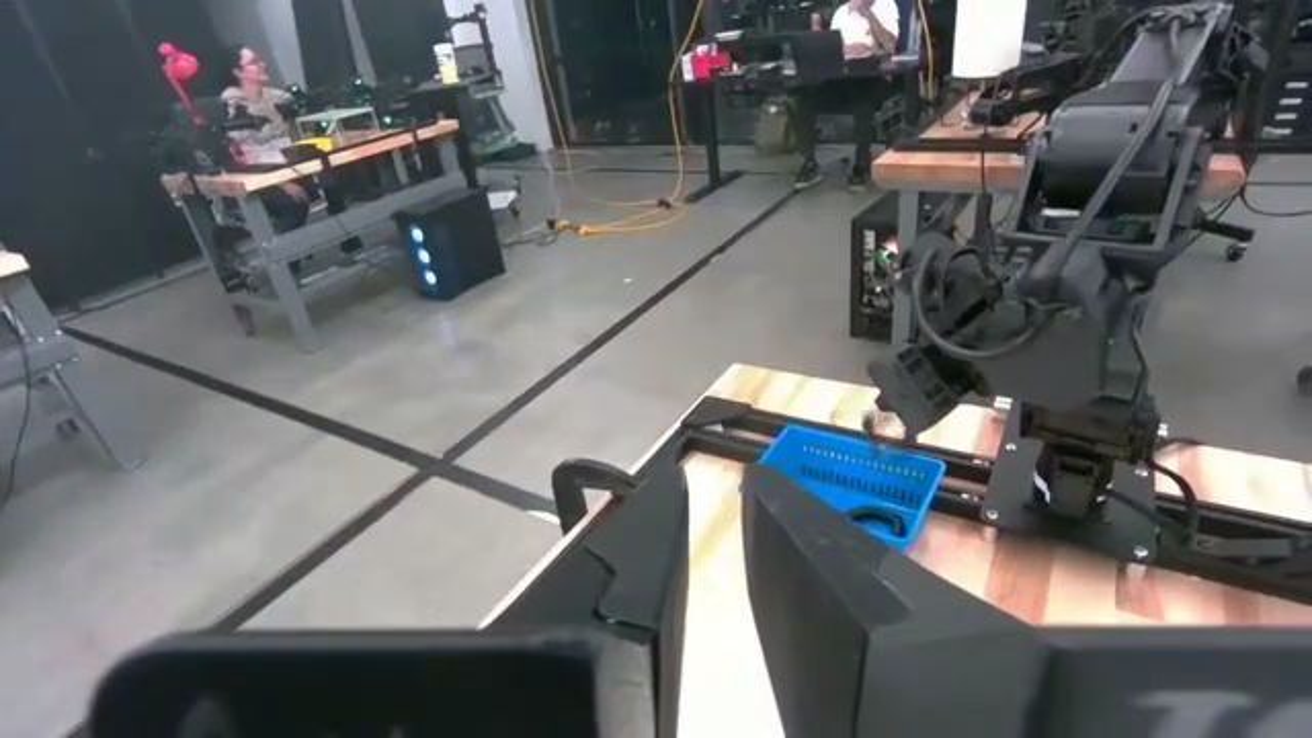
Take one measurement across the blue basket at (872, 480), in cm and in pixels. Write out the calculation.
Actual span: about 14.7 cm
Edge pixels: (791, 426), (927, 511)
Span in pixels = sqrt((927 - 791)^2 + (511 - 426)^2) = 160 px
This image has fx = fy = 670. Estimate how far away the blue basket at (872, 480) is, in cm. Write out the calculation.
Depth = focal length * actual span / span in pixels = 670 * 14.7 / 160 = 61.6 cm
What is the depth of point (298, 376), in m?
3.191
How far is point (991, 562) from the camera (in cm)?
55.7
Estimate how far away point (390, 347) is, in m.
3.357
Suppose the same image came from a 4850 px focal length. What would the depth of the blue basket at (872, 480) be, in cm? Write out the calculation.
Depth = focal length * actual span / span in pixels = 4850 * 14.7 / 160 = 445.6 cm
